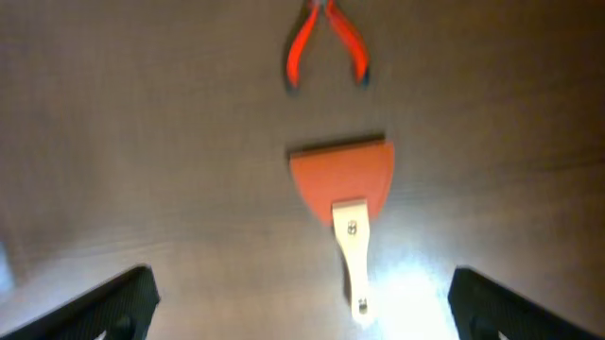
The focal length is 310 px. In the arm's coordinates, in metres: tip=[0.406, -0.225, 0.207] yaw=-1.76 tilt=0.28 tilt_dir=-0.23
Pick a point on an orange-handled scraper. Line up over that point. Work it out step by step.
Orange-handled scraper: pixel (343, 174)
Going straight down, the gripper lands at: (298, 175)
Offset right in the image ≈ 0.043 m
Offset up in the image ≈ 0.001 m
Image right, in the arm's axes = (cos(yaw), sin(yaw)) = (cos(-1.76), sin(-1.76)) = (-0.188, -0.982)
Image up, in the arm's axes = (-sin(yaw), cos(yaw)) = (0.982, -0.188)
Move = offset right * image right + offset up * image up = 0.043 * (-0.188, -0.982) + 0.001 * (0.982, -0.188) = (-0.007, -0.042) m
New position = tip + move = (0.406, -0.225) + (-0.007, -0.042) = (0.399, -0.267) m
Length of the move = sqrt((-0.007)^2 + (-0.042)^2) = 0.043 m
Lined up before moving (within 0.02 m)? 0.043 >= 0.02, so no
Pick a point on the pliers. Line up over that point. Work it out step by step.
Pliers: pixel (345, 29)
Going straight down, the gripper lands at: (298, 175)
Offset right in the image ≈ 0.042 m
Offset up in the image ≈ 0.133 m
Image right, in the arm's axes = (cos(yaw), sin(yaw)) = (cos(-1.76), sin(-1.76)) = (-0.188, -0.982)
Image up, in the arm's axes = (-sin(yaw), cos(yaw)) = (0.982, -0.188)
Move = offset right * image right + offset up * image up = 0.042 * (-0.188, -0.982) + 0.133 * (0.982, -0.188) = (0.123, -0.066) m
New position = tip + move = (0.406, -0.225) + (0.123, -0.066) = (0.529, -0.291) m
Length of the move = sqrt(0.123^2 + (-0.066)^2) = 0.140 m
Lined up before moving (within 0.02 m)? 0.140 >= 0.02, so no
